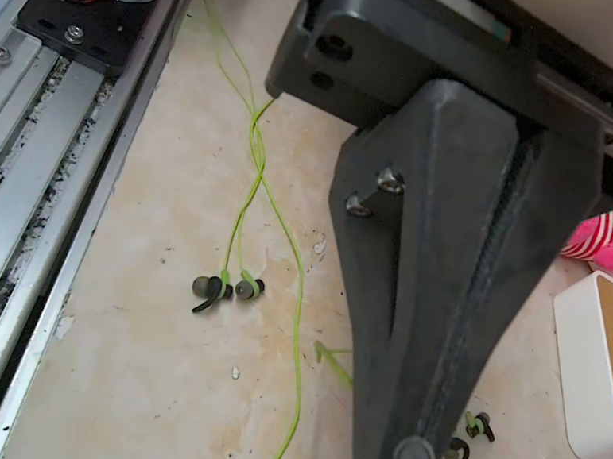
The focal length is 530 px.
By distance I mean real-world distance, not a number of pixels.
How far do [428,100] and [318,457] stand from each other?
1.025ft

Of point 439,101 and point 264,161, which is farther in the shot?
point 264,161

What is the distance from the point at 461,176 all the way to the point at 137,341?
0.290 metres

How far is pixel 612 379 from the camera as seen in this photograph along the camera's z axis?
1.507 ft

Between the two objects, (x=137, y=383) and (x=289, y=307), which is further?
(x=289, y=307)

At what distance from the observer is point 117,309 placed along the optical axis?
1.181 feet

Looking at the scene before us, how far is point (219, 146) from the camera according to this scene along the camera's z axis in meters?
0.458

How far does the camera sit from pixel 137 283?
374 mm

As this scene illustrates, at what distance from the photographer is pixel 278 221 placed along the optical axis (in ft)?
1.468

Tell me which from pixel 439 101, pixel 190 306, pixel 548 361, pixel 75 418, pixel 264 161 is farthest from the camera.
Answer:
pixel 548 361

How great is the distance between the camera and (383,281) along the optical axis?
0.457 feet

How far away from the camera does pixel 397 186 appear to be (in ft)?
0.430

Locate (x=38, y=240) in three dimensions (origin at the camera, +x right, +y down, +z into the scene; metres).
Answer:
(-0.157, 0.006, 0.361)

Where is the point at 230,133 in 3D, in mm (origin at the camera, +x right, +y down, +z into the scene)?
(-59, -76, 471)

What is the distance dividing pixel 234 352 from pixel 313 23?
28.7 centimetres

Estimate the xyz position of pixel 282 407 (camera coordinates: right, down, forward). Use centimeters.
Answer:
(-1.3, 11.4, 37.5)

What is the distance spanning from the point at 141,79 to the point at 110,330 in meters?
0.204

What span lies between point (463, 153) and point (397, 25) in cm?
2.8

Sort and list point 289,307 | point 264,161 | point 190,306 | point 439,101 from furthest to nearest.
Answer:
1. point 264,161
2. point 289,307
3. point 190,306
4. point 439,101

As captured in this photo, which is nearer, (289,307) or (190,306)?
(190,306)

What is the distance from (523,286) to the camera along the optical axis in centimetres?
11.4

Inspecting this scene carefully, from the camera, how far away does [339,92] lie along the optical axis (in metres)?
0.140

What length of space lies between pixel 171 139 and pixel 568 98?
0.359 metres
